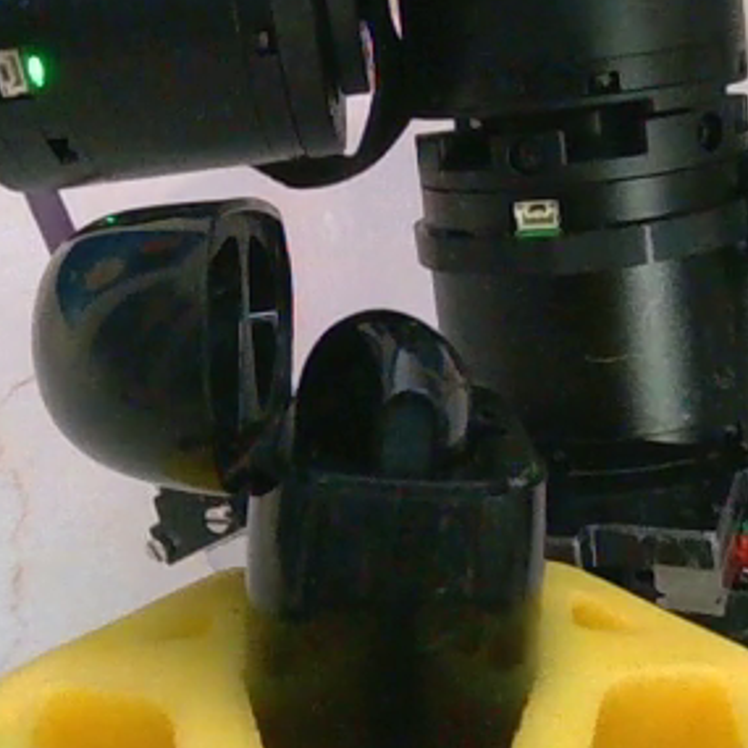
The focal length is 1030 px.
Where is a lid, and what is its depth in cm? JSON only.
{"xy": [161, 345], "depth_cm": 6.6}
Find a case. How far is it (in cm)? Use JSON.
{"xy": [389, 633], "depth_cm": 6.4}
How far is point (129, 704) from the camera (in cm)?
6.9
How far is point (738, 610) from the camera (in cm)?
14.7
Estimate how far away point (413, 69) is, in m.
0.167
